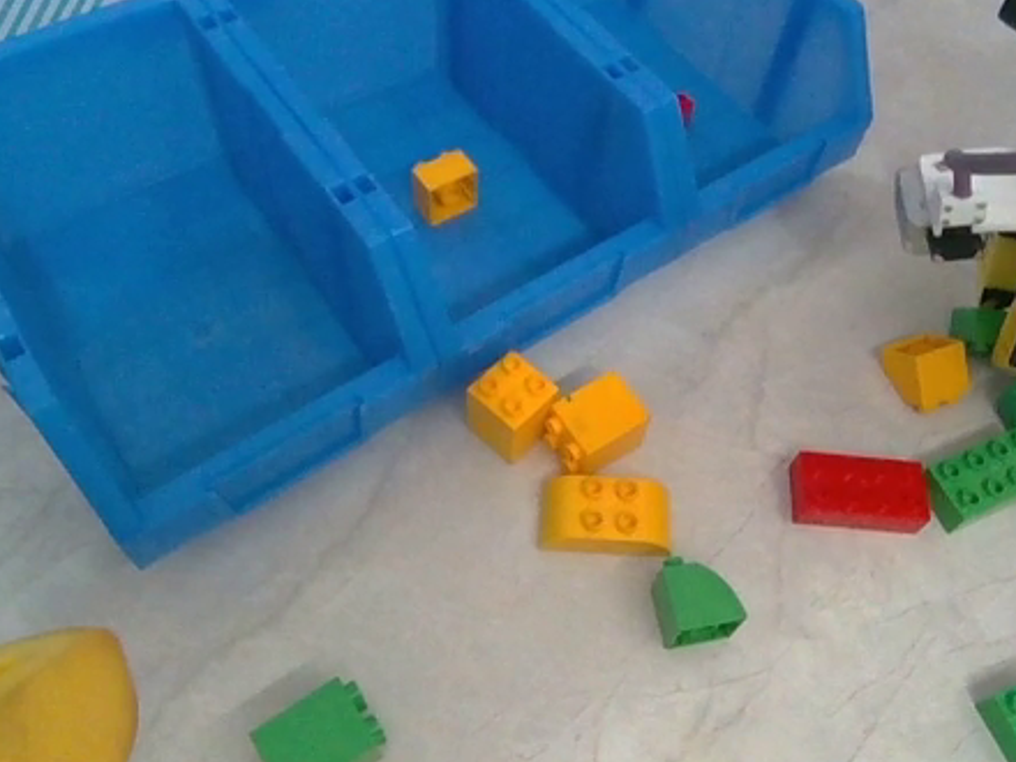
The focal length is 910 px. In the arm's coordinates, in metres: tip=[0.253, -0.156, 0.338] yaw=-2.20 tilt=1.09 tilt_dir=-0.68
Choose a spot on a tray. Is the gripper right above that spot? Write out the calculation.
Tray: pixel (81, 446)
Going straight down, the gripper lands: below the picture
Gap right in the picture ≈ -0.167 m
Gap up in the picture ≈ 0.141 m
Picture right, in the arm's axes = (cos(yaw), sin(yaw)) = (cos(-2.20), sin(-2.20)) = (-0.589, -0.808)
Picture up, in the arm's axes = (-sin(yaw), cos(yaw)) = (0.808, -0.589)
Move = gap right * picture right + gap up * picture up = -0.167 * (-0.589, -0.808) + 0.141 * (0.808, -0.589) = (0.212, 0.052) m
New position = tip + move = (0.253, -0.156) + (0.212, 0.052) = (0.465, -0.104) m
Distance to move = sqrt(0.212^2 + 0.052^2) = 0.218 m
Lined up (within 0.02 m)? 0.218 >= 0.02, so no
